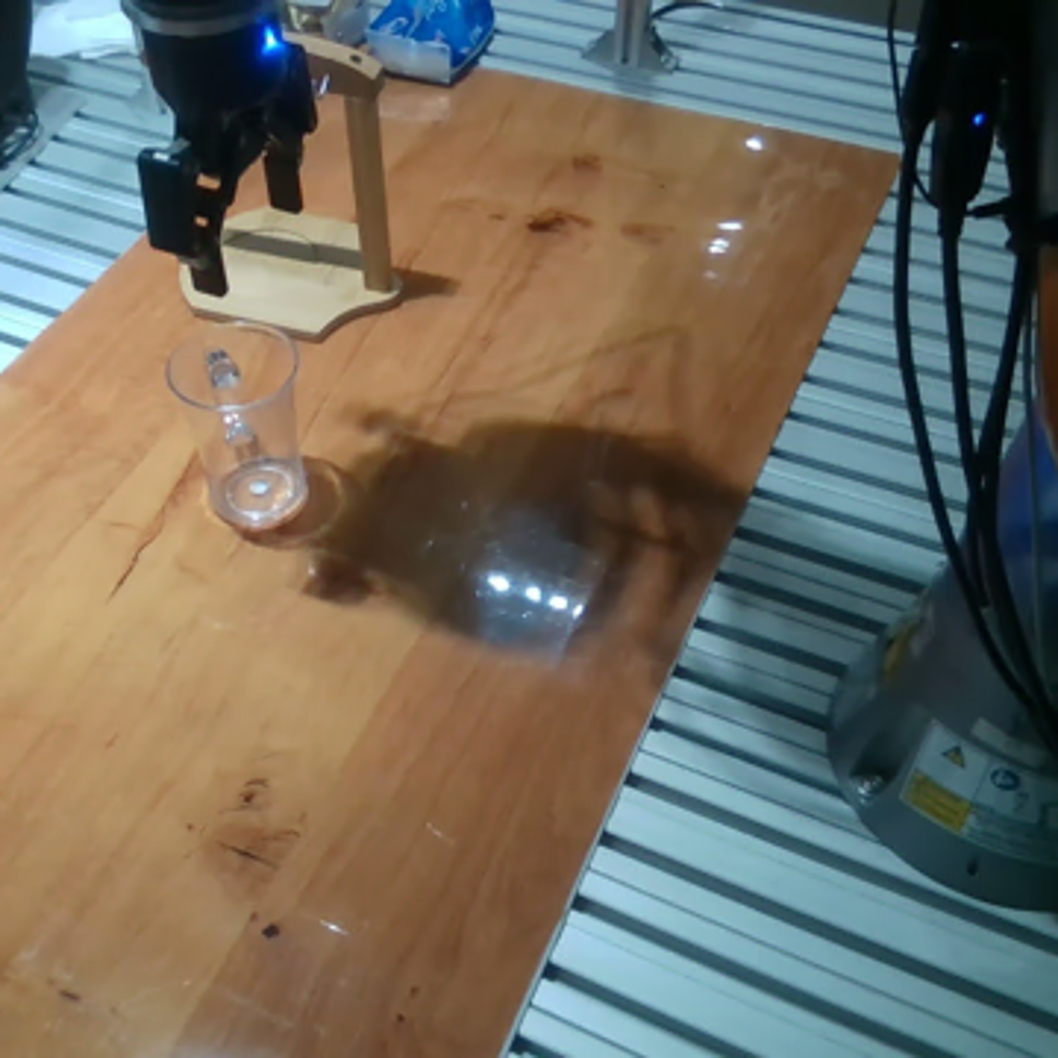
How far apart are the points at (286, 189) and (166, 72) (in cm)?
14.4
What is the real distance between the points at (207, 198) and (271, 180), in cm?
9.6
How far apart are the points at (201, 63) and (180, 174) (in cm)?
5.8
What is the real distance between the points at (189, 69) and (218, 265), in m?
0.119
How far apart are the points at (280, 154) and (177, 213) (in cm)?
12.0
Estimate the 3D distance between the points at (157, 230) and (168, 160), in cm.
4.7
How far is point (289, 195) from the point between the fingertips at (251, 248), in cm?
4.5
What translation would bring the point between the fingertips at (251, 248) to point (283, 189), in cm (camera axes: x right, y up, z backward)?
1.9, 4.0, -1.3
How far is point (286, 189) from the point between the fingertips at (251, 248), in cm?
4.6
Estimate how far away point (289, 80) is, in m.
0.801
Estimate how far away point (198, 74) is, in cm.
71.0
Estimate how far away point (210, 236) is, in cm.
76.9
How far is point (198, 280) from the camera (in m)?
0.797
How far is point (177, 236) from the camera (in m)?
0.748
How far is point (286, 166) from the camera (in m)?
0.835
